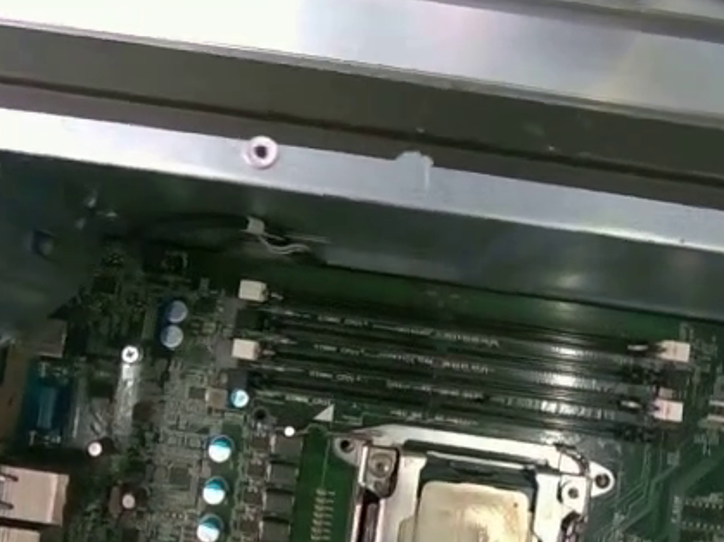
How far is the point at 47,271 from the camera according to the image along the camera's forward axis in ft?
0.56

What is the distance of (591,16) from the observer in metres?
0.30

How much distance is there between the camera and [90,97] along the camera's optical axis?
0.10 metres

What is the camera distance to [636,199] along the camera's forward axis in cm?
10.9

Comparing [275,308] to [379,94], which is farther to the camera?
[275,308]

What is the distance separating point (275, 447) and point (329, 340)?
4.3 centimetres

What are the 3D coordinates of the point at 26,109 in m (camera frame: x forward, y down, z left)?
(0.101, -0.025, 0.051)

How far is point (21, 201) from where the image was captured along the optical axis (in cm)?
14.3

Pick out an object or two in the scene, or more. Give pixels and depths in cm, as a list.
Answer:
- small capacitors (211, 494): 23.0 cm

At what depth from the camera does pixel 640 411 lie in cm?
25.0

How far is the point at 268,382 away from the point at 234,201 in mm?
84

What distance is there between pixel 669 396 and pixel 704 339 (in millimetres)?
33

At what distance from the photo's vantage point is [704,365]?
26.3 cm

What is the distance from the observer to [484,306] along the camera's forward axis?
255 millimetres

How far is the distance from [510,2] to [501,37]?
0.01 metres

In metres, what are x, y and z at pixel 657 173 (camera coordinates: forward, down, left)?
(0.109, -0.014, -0.044)

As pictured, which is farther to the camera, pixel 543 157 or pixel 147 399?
pixel 147 399
